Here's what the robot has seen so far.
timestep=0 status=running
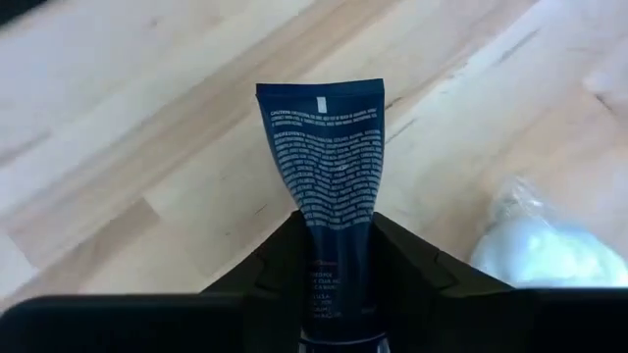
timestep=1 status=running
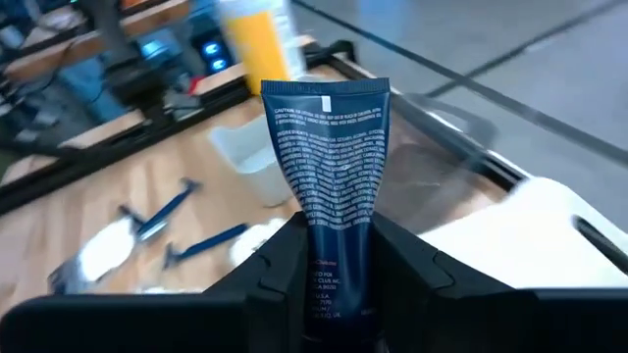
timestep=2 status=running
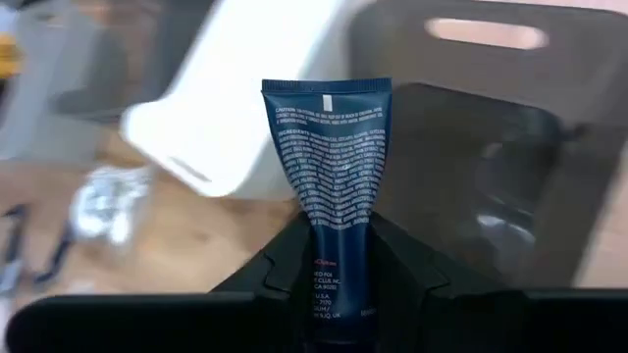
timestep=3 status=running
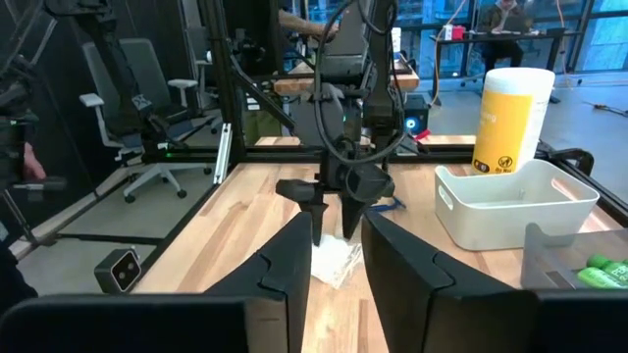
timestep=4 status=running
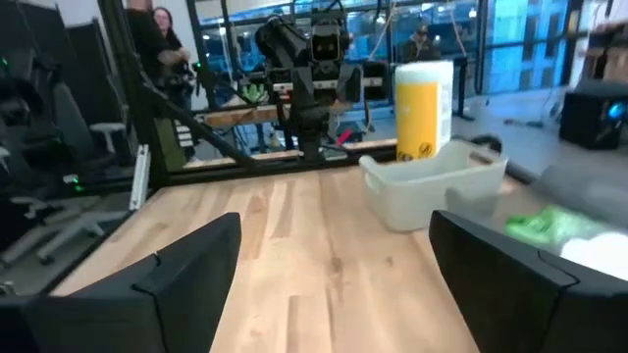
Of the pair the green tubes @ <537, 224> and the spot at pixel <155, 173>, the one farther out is the spot at pixel <155, 173>.
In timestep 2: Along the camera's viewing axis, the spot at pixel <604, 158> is 0.18 m out.
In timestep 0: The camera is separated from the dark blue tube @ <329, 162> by 0.09 m.
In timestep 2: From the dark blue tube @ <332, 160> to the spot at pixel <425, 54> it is 0.19 m.
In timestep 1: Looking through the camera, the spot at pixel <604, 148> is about 1.39 m away.
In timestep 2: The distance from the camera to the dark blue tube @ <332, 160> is 0.09 m.
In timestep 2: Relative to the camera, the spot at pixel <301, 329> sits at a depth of 0.07 m.
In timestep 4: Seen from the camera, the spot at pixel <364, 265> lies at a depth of 0.40 m.
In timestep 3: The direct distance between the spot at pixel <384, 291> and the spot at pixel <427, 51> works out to 4.61 m.
